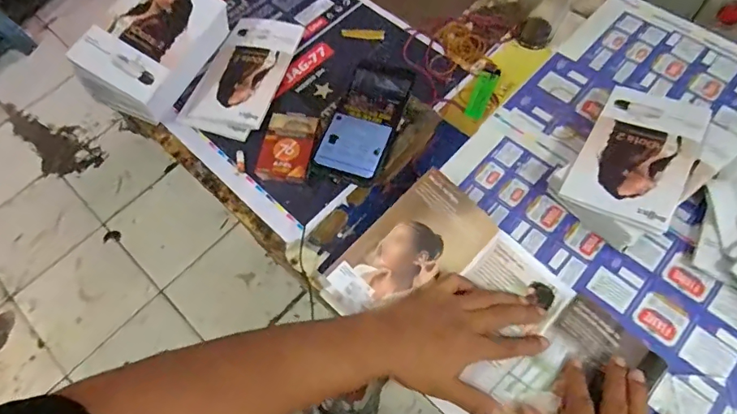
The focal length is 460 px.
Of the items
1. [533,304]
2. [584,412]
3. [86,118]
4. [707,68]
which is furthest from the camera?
[86,118]

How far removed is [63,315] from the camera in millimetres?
1282

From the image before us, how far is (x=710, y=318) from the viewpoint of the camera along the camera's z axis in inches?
17.87

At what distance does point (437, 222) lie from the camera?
49.4cm

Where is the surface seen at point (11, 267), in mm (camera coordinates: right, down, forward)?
(-1040, 176, 1337)

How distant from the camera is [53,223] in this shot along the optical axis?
4.619ft

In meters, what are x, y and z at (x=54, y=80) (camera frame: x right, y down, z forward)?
(-1.121, -0.451, 1.638)

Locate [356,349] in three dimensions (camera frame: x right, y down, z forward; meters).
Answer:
(-0.010, 0.116, 0.373)

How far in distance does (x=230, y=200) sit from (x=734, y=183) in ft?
1.843

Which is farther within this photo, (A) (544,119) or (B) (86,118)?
(B) (86,118)

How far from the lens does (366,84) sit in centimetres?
54.1

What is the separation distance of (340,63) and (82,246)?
1.139 m

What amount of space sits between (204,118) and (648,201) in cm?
51.8

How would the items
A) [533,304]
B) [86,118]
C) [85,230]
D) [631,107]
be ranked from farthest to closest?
1. [86,118]
2. [85,230]
3. [631,107]
4. [533,304]

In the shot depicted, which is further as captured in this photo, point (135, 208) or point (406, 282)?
point (135, 208)

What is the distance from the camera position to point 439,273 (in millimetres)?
483

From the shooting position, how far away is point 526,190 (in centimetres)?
52.8

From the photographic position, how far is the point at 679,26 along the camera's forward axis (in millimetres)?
622

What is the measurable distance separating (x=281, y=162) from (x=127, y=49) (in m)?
0.233

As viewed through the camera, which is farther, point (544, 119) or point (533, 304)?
point (544, 119)

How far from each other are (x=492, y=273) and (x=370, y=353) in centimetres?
17.2

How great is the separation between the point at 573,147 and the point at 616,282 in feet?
0.541

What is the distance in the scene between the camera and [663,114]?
1.657ft
